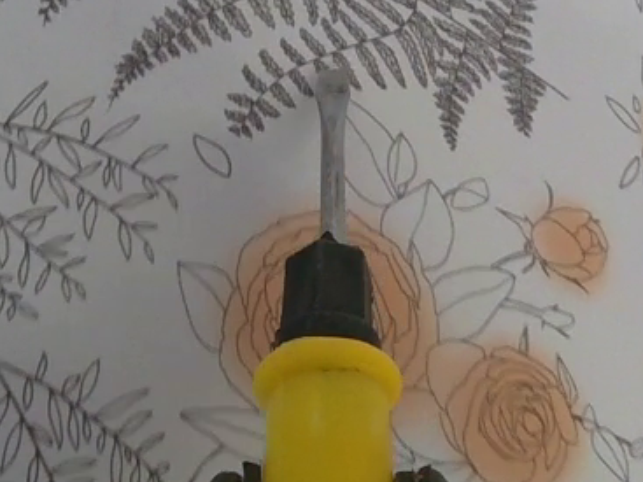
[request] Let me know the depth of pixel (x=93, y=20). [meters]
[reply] The camera is 0.134 m from pixel (x=93, y=20).
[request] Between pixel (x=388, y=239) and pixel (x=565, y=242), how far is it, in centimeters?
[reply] About 4.1 cm apart.
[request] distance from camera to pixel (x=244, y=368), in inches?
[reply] 5.0 in or so.
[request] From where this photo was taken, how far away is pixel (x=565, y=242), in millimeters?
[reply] 159 mm or so.
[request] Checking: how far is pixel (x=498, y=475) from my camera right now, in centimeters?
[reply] 13.9 cm from the camera.
